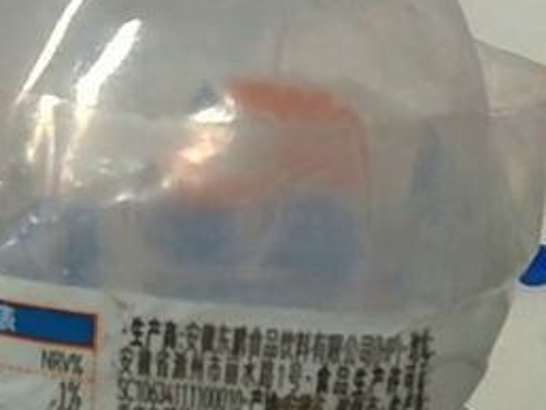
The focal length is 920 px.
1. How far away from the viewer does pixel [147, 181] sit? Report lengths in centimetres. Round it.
6
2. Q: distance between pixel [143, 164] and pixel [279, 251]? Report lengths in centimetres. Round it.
1
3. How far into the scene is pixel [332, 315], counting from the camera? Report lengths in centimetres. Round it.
6
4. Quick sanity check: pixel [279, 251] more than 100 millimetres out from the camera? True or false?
False.
